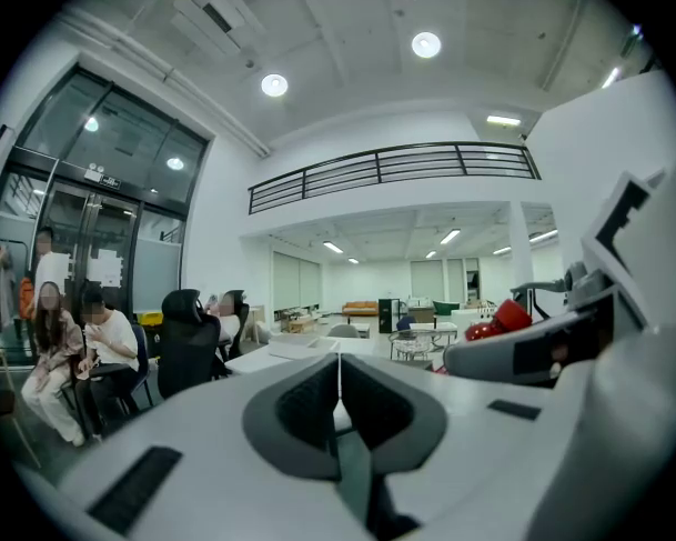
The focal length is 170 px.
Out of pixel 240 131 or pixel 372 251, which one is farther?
pixel 372 251

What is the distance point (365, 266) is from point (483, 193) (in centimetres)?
478.5

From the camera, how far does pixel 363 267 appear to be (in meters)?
6.501

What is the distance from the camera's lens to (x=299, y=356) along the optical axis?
32.87 inches

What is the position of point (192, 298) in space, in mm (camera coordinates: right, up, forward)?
(-674, -127, 630)

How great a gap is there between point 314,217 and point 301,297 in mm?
3676

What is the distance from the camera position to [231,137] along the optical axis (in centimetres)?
291.7

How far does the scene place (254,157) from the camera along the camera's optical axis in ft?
12.042

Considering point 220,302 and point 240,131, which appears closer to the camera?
point 220,302

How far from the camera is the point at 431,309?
13.866ft

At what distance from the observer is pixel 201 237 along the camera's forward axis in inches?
101.05

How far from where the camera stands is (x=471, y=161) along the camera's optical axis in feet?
7.059

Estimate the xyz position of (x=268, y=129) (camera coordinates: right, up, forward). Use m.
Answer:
(-1.627, 3.279, 3.053)

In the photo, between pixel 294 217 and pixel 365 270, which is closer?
pixel 294 217

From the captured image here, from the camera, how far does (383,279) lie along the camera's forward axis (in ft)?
20.481

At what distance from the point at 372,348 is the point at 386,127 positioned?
154.08 inches

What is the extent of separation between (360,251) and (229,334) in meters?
4.955

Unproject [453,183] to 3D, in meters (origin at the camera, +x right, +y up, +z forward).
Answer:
(1.765, 1.337, 2.099)

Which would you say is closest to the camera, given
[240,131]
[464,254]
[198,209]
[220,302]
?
[220,302]

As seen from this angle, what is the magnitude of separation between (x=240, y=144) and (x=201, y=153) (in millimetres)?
989

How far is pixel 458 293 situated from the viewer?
5.464 meters

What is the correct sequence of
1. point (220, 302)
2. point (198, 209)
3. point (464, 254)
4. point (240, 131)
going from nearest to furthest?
point (220, 302)
point (198, 209)
point (240, 131)
point (464, 254)

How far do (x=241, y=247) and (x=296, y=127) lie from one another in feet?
9.960
